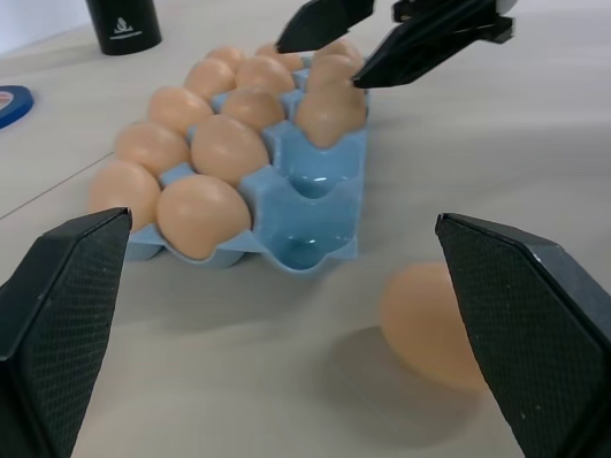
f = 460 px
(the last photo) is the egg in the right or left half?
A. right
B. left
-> B. left
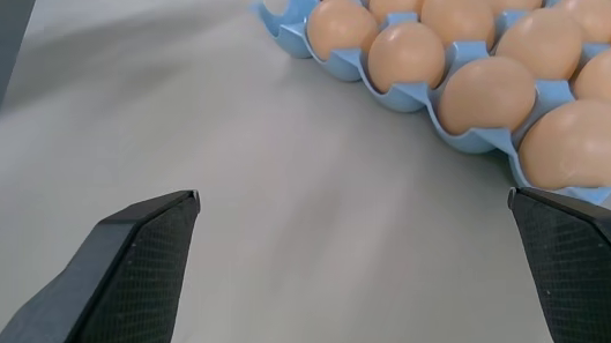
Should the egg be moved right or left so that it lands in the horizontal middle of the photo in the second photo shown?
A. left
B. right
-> A. left
